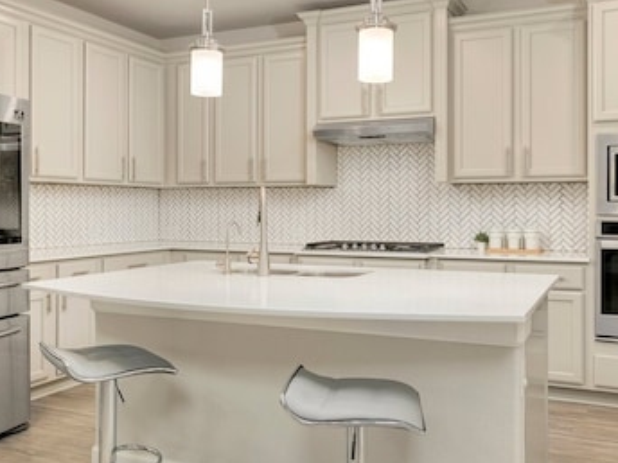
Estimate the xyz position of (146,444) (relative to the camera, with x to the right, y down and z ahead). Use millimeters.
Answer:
(-690, 906, 2776)

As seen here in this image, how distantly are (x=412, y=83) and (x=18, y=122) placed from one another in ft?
8.15

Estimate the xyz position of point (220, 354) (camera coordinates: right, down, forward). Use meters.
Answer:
(-0.35, 0.49, 2.58)

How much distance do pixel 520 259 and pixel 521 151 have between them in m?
0.75

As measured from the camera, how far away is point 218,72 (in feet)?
8.32

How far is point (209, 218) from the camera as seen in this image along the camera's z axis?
5695 millimetres

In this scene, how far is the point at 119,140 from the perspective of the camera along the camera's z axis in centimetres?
497

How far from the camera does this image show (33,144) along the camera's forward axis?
4245mm

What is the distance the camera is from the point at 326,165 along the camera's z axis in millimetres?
4983

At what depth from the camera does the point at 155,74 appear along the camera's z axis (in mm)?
5363

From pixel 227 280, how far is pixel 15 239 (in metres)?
1.44

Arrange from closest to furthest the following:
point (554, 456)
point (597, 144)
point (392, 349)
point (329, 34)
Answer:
1. point (392, 349)
2. point (554, 456)
3. point (597, 144)
4. point (329, 34)

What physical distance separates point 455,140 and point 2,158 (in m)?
2.80

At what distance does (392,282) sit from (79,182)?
2.87m

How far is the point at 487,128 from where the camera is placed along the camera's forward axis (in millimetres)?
4287

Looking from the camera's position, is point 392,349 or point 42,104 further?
point 42,104

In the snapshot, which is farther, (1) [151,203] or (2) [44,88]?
(1) [151,203]

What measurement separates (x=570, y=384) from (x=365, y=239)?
6.08 ft

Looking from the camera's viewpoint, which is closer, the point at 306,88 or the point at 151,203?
the point at 306,88

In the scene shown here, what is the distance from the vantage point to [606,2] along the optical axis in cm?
377

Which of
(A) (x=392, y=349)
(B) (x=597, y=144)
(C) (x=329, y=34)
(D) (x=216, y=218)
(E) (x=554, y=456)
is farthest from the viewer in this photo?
(D) (x=216, y=218)

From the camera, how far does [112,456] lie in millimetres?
2316

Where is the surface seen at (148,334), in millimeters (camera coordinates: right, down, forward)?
(-674, 434, 2733)
